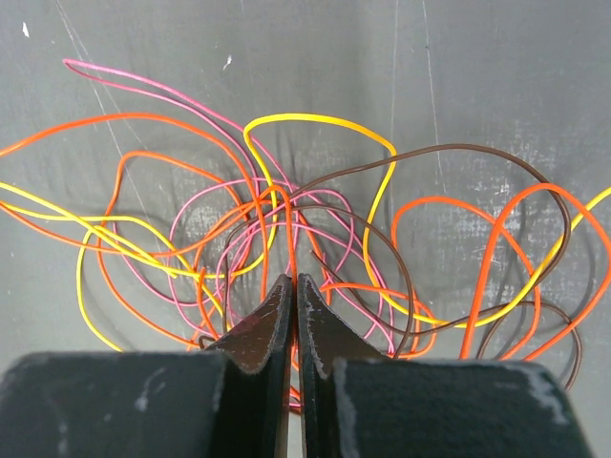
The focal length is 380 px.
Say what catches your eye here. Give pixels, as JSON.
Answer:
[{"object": "cables", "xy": [277, 194]}]

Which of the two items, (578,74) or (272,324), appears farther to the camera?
(578,74)

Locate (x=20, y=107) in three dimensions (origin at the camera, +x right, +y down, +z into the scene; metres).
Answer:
(-0.156, -0.068, 0.202)

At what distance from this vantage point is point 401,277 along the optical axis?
17.3 cm

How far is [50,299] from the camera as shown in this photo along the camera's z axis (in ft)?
0.756

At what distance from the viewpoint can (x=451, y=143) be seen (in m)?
0.155

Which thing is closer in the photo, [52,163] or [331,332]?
[331,332]

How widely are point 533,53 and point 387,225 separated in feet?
0.284

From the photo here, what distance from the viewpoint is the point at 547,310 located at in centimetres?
16.1

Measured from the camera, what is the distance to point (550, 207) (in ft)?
0.496

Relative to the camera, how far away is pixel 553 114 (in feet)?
0.470

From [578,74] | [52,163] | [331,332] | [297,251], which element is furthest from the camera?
[52,163]

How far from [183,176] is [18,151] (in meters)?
0.105

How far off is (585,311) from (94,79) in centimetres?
25.2

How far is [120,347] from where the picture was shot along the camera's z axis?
22.5cm

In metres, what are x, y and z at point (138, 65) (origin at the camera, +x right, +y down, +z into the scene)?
(-0.081, -0.081, 0.180)

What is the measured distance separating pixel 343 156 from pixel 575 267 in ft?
0.355

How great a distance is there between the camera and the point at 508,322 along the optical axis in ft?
0.546
